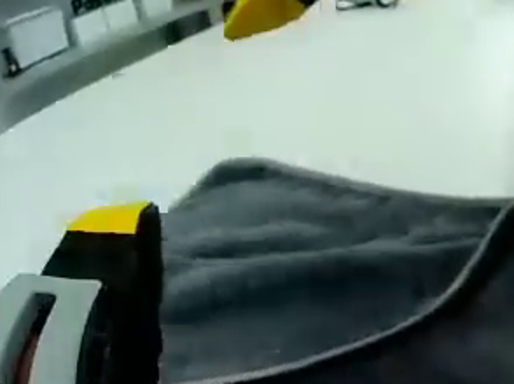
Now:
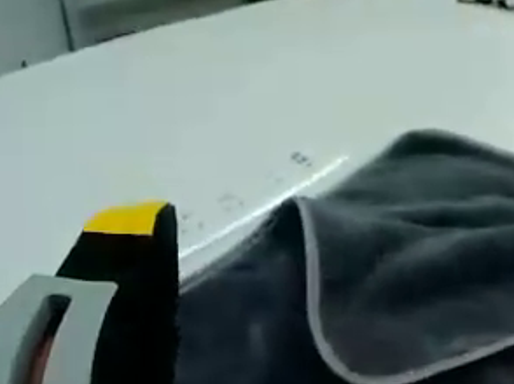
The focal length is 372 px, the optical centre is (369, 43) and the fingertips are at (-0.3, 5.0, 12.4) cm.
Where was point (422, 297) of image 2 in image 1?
[185, 327]
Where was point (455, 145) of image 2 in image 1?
[259, 171]
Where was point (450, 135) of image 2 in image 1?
[255, 161]
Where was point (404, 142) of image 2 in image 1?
[213, 173]
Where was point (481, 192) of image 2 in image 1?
[273, 219]
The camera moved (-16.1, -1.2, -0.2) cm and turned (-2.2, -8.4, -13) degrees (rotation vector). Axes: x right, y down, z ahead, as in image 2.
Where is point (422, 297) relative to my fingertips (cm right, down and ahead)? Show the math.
Same point in image 1: (185, 327)
Lens distortion: too large to triangulate
Estimated depth ≈ 18.5 cm
Right of the camera ≈ 3.2 cm
Down from the camera ≈ 15.4 cm
Offset = (right, down, depth) - fingertips = (3.2, 15.4, 18.5) - (-0.3, 5.0, 12.4) = (3.5, 10.4, 6.1) cm
If I closed now, would that point be between the fingertips? no
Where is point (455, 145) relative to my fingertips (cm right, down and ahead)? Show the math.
Same point in image 1: (259, 171)
Lens distortion: too large to triangulate
Estimated depth ≈ 34.7 cm
Right of the camera ≈ 8.4 cm
Down from the camera ≈ 10.0 cm
Offset = (right, down, depth) - fingertips = (8.4, 10.0, 34.7) - (-0.3, 5.0, 12.4) = (8.7, 5.0, 22.3) cm
If I closed now, would that point be between the fingertips? no
